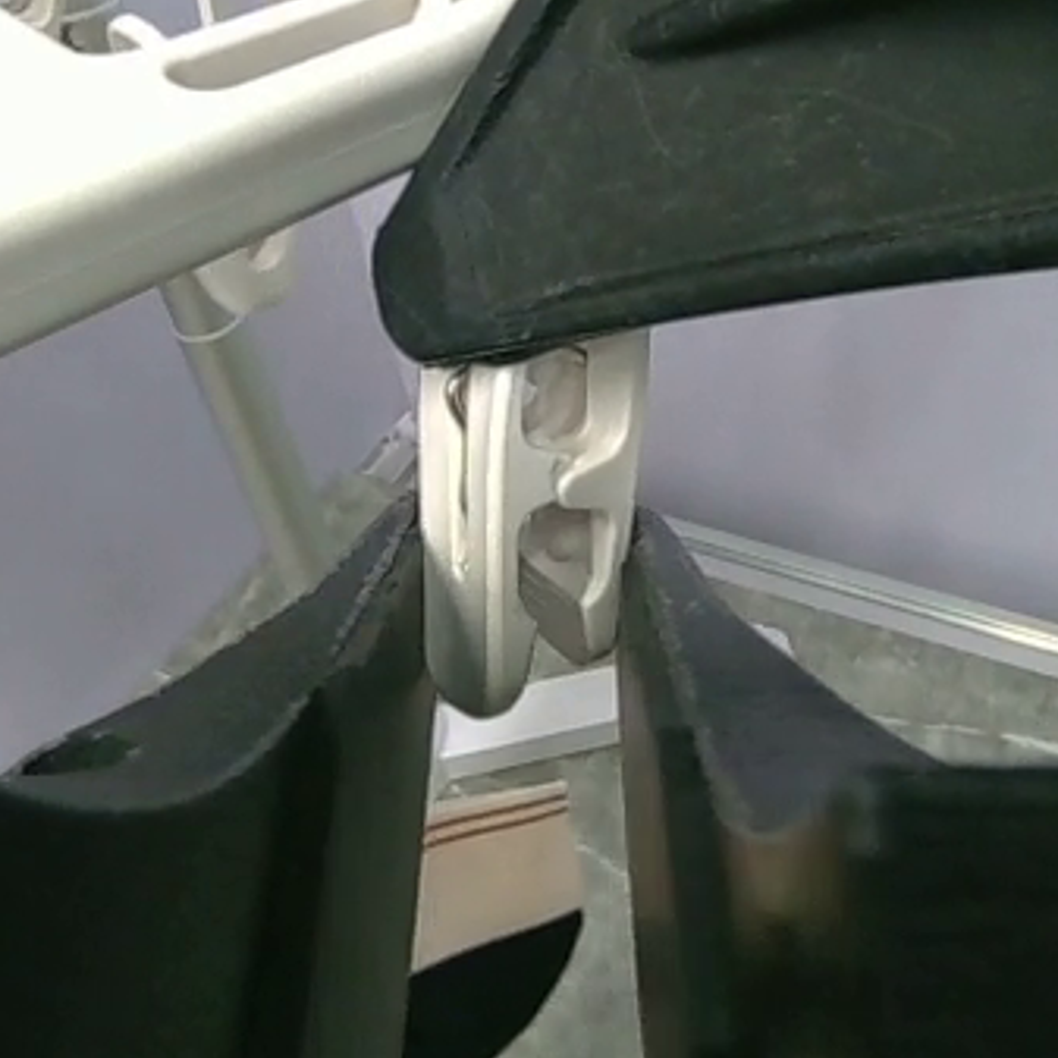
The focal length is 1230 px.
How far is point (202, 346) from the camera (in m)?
0.393
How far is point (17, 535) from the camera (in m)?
0.546
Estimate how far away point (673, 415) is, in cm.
65.6
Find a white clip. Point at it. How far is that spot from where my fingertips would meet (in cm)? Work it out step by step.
Where the fingertips would meet: at (533, 528), depth: about 14.9 cm
White clip: at (529, 444), depth: about 11.9 cm
Ahead = object depth - fingertip depth = 11.9 - 14.9 = -3.0 cm
Right of the fingertips: about 0.1 cm
Down from the fingertips: about -1.2 cm
Total distance = sqrt(ahead^2 + right^2 + down^2) = sqrt((-3.0)^2 + 0.1^2 + (-1.2)^2) = 3.2 cm
